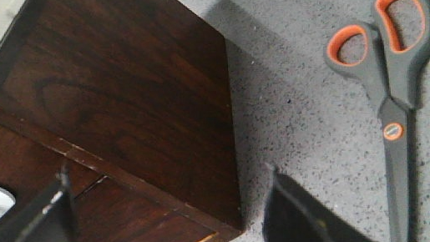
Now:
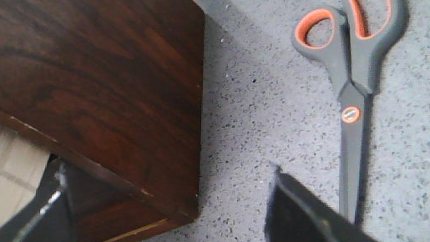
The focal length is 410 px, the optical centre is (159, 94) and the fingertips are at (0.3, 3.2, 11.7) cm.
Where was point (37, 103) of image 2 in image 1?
[81, 125]
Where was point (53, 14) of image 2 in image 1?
[87, 46]
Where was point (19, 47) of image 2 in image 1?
[61, 77]
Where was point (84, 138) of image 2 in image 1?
[127, 156]
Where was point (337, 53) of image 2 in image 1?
[373, 69]
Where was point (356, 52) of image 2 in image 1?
[392, 67]
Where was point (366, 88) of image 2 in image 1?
[406, 102]
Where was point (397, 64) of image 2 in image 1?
out of view
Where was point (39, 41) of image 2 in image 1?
[78, 70]
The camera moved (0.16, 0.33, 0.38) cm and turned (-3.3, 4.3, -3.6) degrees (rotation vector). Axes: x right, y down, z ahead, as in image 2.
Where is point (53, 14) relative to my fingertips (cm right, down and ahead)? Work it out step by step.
In image 1: (87, 46)
Lens distortion: small
Without the rotation = (87, 46) rotated by (3.3, -4.3, 3.6) degrees = (58, 15)
Shift in x = 58 - 53 = 5 px, too small to triangulate
Depth ~ 27.5 cm
Right of the camera = (x - centre x) * depth / focal length = (53 - 159) * 27.5 / 410 = -7.1 cm
Down from the camera = (y - centre y) * depth / focal length = (14 - 94) * 27.5 / 410 = -5.4 cm
From the fingertips = (right, down, depth) - fingertips = (-7.1, -5.4, 27.5) - (0.3, 3.2, 11.7) = (-7.4, -8.6, 15.8) cm
Between the fingers? no
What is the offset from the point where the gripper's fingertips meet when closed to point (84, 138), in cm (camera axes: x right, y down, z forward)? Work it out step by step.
In image 1: (127, 156)
Lens distortion: small
Without the rotation = (127, 156) rotated by (3.3, -4.3, 3.6) degrees = (93, 129)
Shift in x = 93 - 84 = 9 px, too small to triangulate
Depth ~ 25.3 cm
Right of the camera = (x - centre x) * depth / focal length = (84 - 159) * 25.3 / 410 = -4.6 cm
Down from the camera = (y - centre y) * depth / focal length = (138 - 94) * 25.3 / 410 = 2.7 cm
From the fingertips = (right, down, depth) - fingertips = (-4.6, 2.7, 25.3) - (0.3, 3.2, 11.7) = (-4.9, -0.5, 13.6) cm
Between the fingers? no
